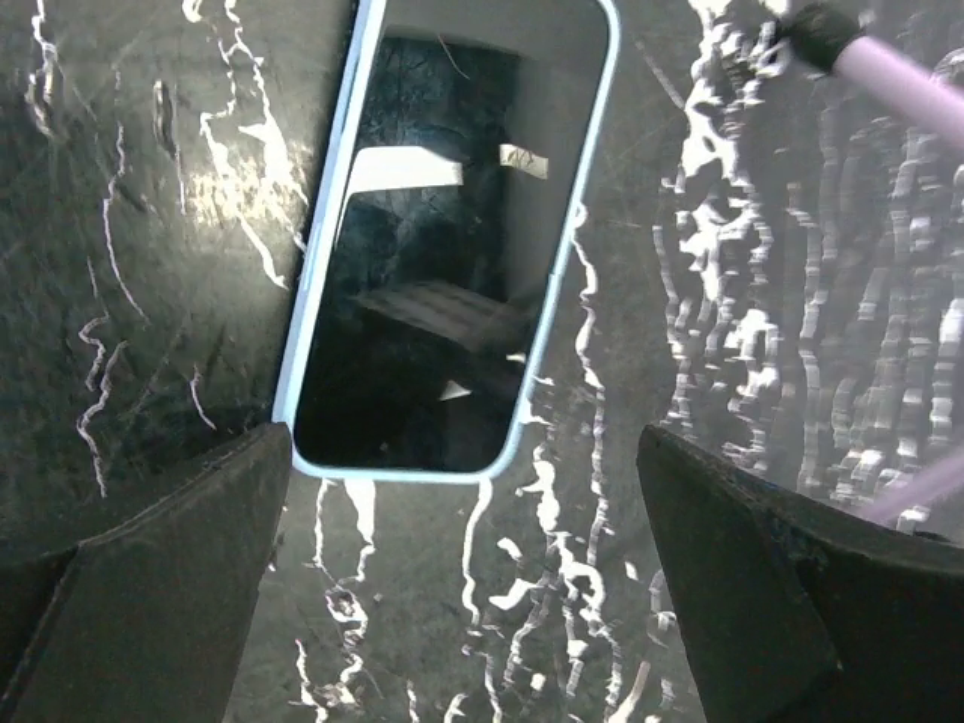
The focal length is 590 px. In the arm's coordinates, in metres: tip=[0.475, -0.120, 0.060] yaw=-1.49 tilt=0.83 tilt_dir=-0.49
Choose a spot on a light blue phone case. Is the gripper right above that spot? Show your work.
Light blue phone case: at (309, 302)
Going straight down, the gripper lands at: (413, 410)
Error right in the picture ≈ -0.029 m
Error up in the picture ≈ 0.032 m
Picture right, in the arm's axes = (cos(yaw), sin(yaw)) = (cos(-1.49), sin(-1.49)) = (0.081, -0.997)
Picture up, in the arm's axes = (-sin(yaw), cos(yaw)) = (0.997, 0.081)
Move = error right × picture right + error up × picture up = -0.029 × (0.081, -0.997) + 0.032 × (0.997, 0.081) = (0.030, 0.032) m
Target = tip + move = (0.475, -0.120) + (0.030, 0.032) = (0.505, -0.088) m
Length of the move = √(0.030² + 0.032²) = 0.044 m
Lined up (within 0.02 m)? 0.044 ≥ 0.02, so no
